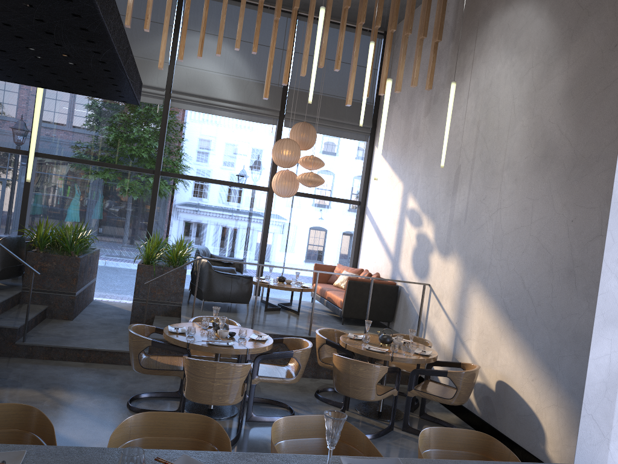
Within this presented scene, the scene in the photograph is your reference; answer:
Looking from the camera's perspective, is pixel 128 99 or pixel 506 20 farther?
pixel 506 20

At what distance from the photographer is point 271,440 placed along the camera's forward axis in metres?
2.33

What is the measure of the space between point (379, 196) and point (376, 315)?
8.02 feet

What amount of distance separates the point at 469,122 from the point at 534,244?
7.21 ft

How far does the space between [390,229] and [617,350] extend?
15.7ft

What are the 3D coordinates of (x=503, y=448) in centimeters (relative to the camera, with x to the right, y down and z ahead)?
(95, 106, 261)

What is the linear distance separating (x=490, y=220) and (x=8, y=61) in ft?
17.9

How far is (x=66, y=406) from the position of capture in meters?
4.94

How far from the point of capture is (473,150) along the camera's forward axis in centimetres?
669

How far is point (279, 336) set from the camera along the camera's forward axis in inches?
270

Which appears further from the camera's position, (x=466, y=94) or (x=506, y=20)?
(x=466, y=94)

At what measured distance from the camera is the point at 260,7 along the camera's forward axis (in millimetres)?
7048

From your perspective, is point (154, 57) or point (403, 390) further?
point (154, 57)

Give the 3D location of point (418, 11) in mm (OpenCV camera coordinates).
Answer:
(1856, -3738, 9070)

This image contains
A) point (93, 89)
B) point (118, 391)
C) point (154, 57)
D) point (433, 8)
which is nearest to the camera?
point (93, 89)

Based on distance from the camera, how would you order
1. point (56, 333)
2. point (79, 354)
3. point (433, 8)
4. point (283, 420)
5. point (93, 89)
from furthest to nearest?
point (433, 8) → point (56, 333) → point (79, 354) → point (283, 420) → point (93, 89)

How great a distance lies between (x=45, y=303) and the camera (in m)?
7.48

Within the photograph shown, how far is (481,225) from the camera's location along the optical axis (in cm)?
629

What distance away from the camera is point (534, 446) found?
493cm

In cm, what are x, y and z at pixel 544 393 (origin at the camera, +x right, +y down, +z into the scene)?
(215, 147, 489)

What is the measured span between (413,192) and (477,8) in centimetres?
272

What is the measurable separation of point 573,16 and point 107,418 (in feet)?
19.0

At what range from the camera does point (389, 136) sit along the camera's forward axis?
963cm
